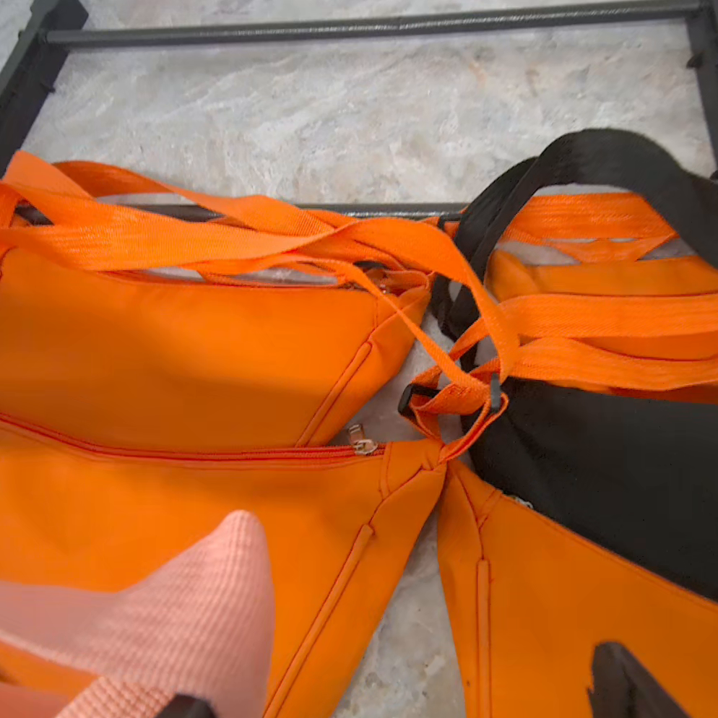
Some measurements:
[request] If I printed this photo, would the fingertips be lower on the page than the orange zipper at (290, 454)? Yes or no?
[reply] yes
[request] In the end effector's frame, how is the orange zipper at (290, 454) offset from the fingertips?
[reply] 73 mm to the left / 48 mm down / 144 mm forward
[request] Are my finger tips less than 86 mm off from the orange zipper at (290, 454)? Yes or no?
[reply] no
